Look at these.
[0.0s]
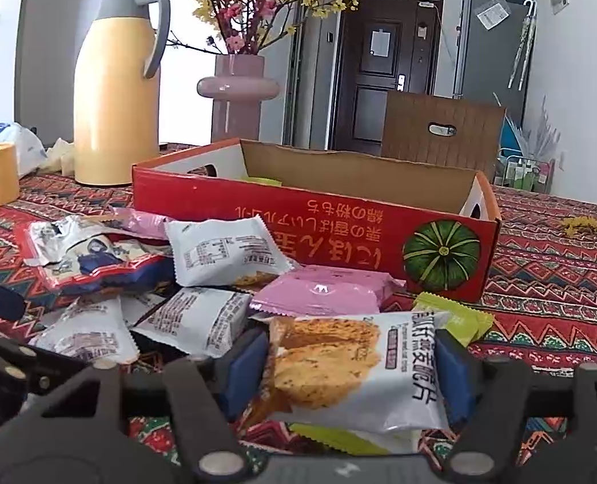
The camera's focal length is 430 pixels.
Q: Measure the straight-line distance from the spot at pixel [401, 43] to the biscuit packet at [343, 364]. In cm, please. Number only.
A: 500.2
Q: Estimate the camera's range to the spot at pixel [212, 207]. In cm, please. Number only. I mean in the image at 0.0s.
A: 35.5
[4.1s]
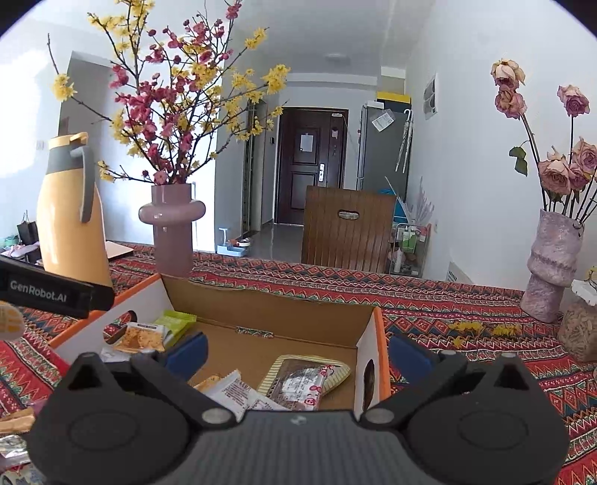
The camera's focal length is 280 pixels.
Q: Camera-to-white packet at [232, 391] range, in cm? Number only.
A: 23.7
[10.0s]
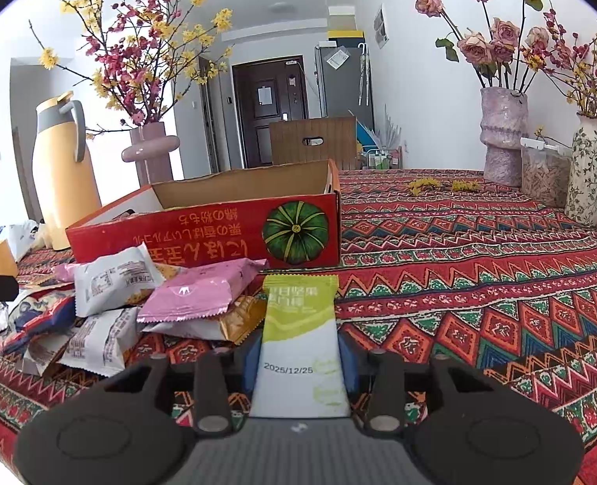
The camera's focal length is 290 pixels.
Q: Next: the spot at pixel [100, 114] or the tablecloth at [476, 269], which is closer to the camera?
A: tablecloth at [476, 269]
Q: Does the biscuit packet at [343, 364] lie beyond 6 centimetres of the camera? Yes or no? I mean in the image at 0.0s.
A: yes
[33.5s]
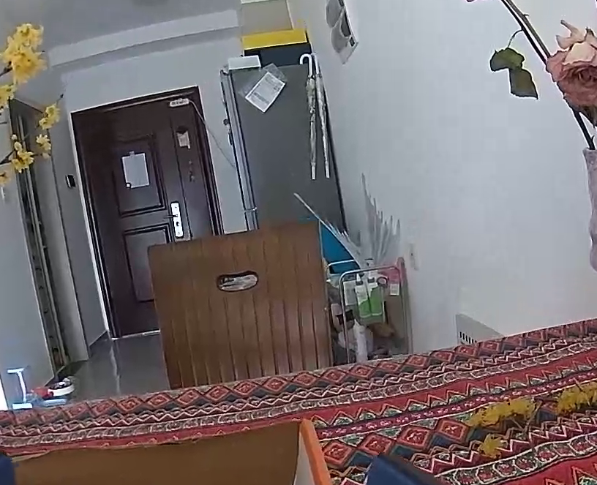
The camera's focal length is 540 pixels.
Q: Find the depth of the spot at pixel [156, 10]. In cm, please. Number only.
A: 389.8
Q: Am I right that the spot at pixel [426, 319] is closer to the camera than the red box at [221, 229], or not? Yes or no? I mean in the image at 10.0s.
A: yes
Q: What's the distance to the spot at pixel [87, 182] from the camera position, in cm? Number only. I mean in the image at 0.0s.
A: 57.1
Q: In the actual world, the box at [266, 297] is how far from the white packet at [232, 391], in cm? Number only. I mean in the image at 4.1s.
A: 15.0
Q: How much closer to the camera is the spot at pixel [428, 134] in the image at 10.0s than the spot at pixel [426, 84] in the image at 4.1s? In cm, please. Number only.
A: 45.7
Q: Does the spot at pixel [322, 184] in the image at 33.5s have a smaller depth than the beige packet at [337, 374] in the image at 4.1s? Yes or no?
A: no
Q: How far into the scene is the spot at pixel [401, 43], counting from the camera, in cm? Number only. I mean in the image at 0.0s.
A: 440.9
